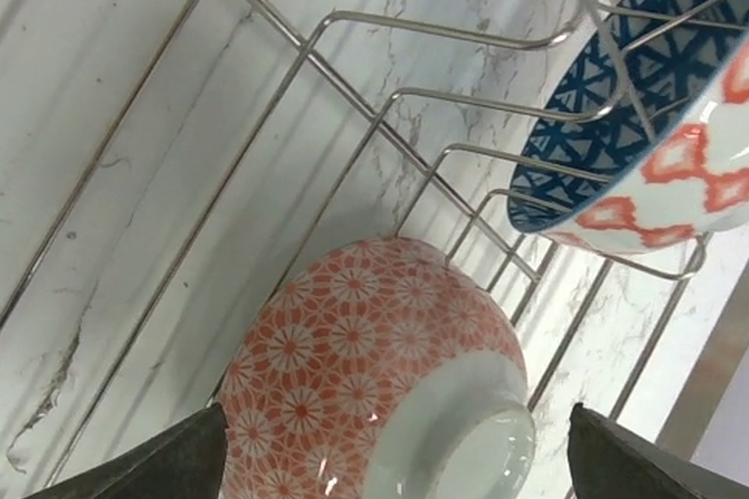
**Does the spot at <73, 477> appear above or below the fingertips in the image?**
below

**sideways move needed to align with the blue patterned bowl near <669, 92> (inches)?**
4.0 right

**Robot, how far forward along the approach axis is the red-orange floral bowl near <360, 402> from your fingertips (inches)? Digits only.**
0.5

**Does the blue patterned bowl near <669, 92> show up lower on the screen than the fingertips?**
no

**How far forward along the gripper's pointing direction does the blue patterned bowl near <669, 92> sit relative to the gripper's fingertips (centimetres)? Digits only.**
13.1

